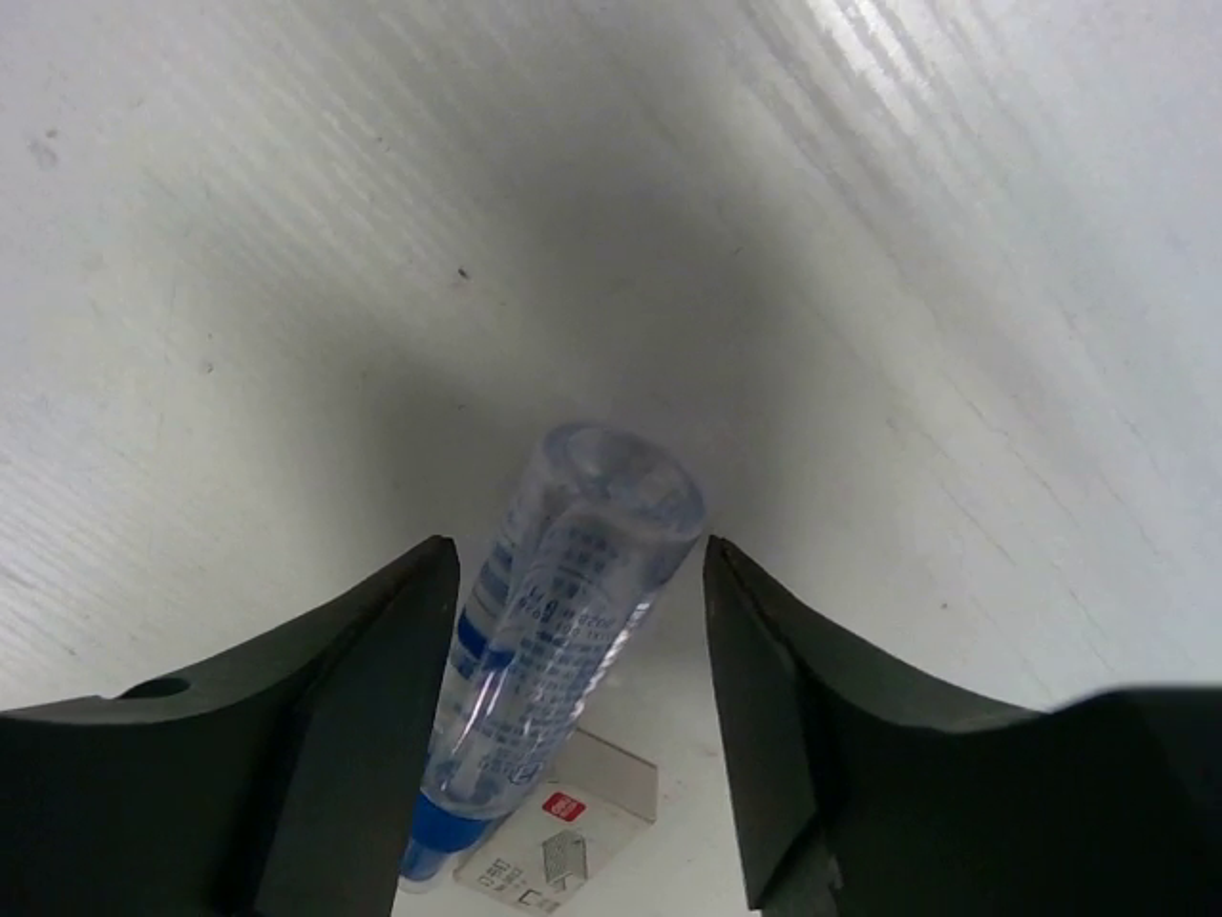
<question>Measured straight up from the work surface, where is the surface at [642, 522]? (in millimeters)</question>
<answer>27</answer>
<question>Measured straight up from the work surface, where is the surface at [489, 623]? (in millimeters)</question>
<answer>23</answer>
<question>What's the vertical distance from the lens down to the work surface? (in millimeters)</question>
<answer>123</answer>
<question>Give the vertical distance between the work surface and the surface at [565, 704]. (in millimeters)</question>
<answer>28</answer>
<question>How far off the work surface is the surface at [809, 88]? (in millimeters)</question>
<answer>0</answer>
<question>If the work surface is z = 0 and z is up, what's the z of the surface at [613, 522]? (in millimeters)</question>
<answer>29</answer>
